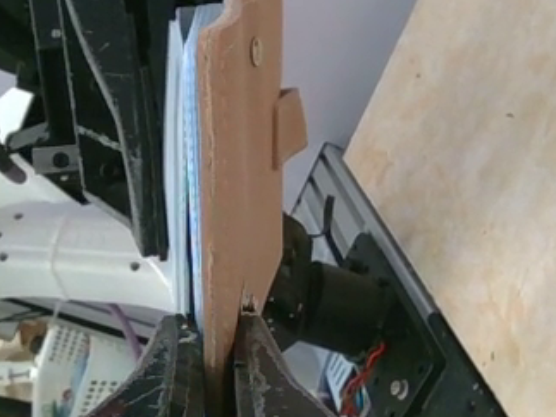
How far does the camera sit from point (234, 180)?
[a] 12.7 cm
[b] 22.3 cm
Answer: [a] 12.7 cm
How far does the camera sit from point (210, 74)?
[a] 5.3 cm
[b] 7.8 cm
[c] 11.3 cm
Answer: [c] 11.3 cm
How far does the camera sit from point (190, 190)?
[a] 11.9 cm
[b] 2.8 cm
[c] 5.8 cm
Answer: [a] 11.9 cm
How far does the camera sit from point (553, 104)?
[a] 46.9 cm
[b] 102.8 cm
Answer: [a] 46.9 cm
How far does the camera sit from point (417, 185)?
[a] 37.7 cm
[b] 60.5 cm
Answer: [b] 60.5 cm
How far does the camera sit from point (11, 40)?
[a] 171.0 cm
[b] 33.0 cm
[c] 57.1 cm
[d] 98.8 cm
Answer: [b] 33.0 cm
